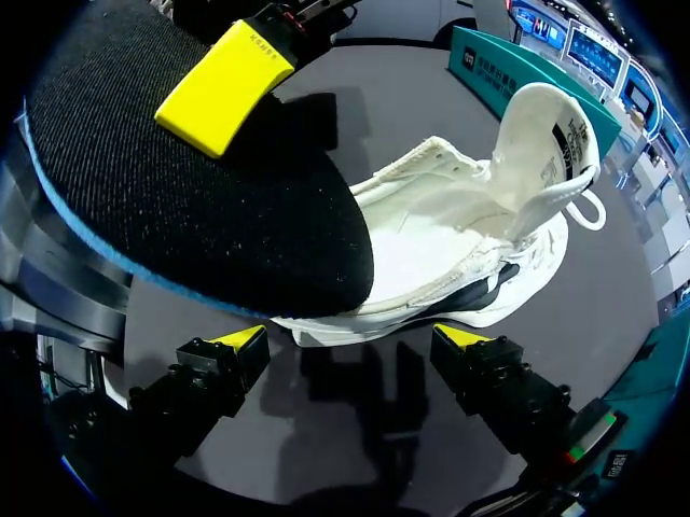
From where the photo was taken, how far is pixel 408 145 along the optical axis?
0.276 meters

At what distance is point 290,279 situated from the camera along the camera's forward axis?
0.184ft

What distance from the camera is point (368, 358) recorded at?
16.9 centimetres

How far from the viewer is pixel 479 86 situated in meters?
0.334

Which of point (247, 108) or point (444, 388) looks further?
point (444, 388)

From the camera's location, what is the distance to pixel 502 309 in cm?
15.1

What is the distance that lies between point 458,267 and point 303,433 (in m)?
0.176

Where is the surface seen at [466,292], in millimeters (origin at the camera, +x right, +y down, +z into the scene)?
(64, 25, 113)

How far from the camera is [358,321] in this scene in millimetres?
108

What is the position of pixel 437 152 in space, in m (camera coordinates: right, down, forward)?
(0.045, -0.049, 0.104)

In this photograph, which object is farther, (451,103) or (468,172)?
(451,103)

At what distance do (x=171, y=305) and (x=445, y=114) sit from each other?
48.0 cm

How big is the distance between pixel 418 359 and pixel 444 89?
0.487m

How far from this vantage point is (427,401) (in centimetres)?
14.7

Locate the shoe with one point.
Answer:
(474,241)

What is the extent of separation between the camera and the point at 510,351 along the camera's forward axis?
6.1cm

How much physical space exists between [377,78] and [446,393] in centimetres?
54.8

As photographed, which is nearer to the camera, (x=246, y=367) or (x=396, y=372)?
(x=246, y=367)
